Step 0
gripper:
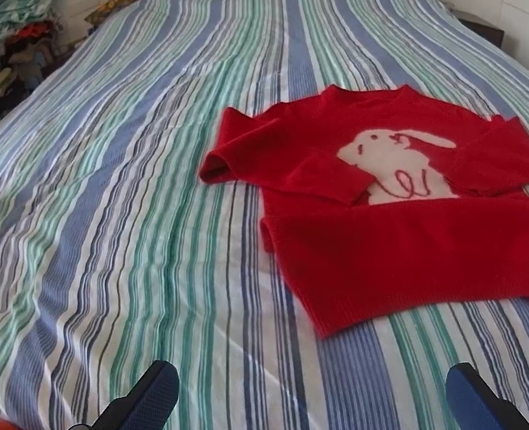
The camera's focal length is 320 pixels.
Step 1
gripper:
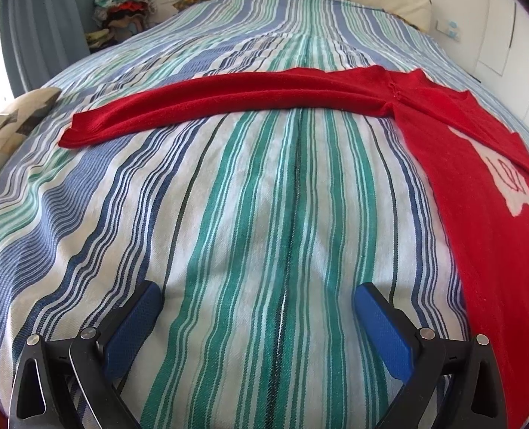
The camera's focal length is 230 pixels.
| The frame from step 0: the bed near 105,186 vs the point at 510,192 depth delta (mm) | 94 |
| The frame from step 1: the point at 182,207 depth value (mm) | 116 |
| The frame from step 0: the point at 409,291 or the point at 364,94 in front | point at 409,291 |
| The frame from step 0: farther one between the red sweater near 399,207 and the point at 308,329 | red sweater near 399,207 |
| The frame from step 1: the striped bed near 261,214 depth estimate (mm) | 112 |
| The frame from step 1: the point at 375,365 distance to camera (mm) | 71 |
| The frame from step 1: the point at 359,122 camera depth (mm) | 174 |
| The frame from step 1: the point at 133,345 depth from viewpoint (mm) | 66 |
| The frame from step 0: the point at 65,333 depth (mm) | 270 |
